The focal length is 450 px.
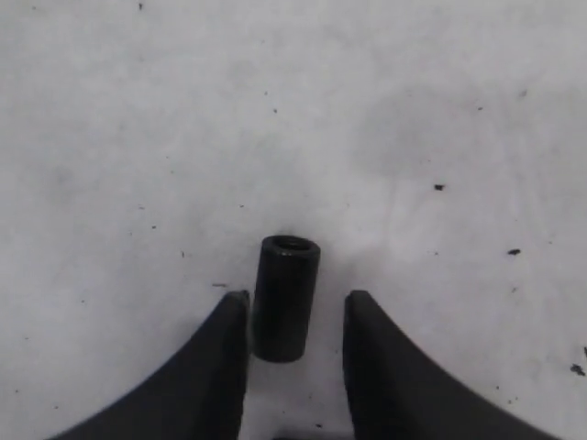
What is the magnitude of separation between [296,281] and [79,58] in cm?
8.8

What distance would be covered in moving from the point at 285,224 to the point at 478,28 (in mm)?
80

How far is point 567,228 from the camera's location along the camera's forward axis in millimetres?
145

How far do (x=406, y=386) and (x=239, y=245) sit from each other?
7.9 cm

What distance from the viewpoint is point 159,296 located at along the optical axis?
0.145 m

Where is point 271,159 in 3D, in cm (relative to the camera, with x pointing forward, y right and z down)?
(13.7, -0.8, -1.3)

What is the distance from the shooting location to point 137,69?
0.426ft

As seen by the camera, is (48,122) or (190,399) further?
(48,122)

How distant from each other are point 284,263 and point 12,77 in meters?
0.094

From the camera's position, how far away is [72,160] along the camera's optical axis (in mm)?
135

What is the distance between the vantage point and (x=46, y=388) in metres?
0.150

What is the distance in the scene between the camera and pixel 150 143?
13.4cm

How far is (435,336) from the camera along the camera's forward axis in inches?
5.98

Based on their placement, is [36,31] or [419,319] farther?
[419,319]

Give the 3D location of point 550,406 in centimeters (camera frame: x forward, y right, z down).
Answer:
(15.9, 8.9, 7.2)

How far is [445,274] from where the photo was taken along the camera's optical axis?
0.147 metres

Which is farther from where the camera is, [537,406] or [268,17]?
[537,406]
